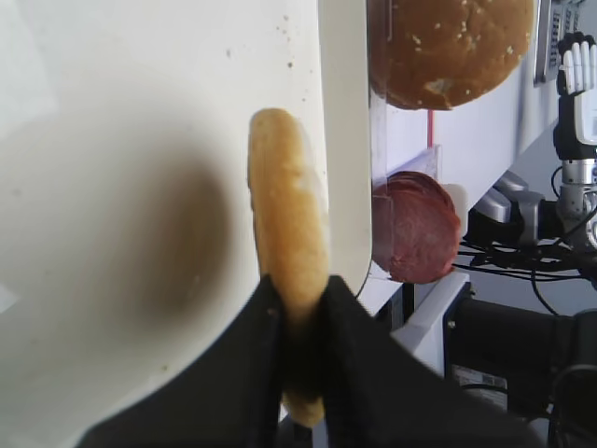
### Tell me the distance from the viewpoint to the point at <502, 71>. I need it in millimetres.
245

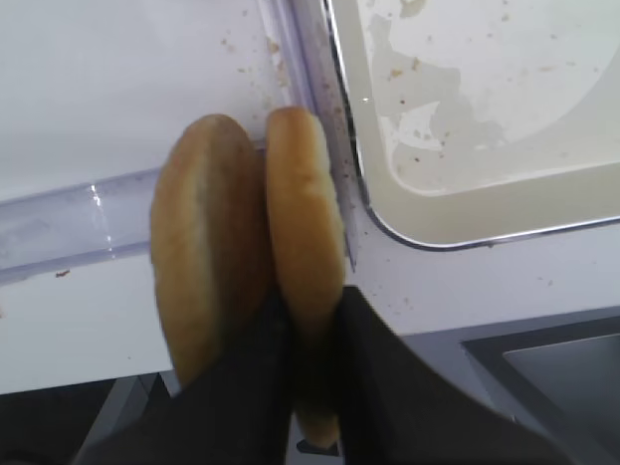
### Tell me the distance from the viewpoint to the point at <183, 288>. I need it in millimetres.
106

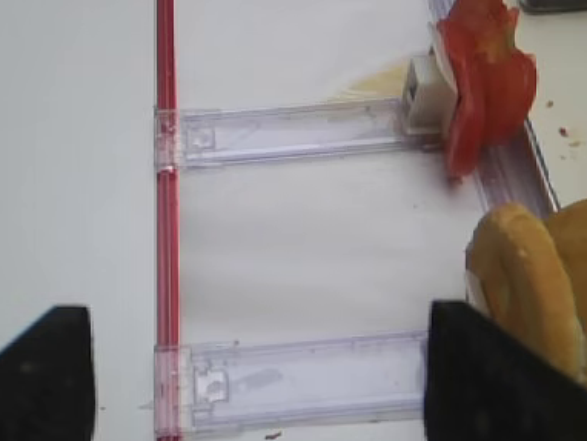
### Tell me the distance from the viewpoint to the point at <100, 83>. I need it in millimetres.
422

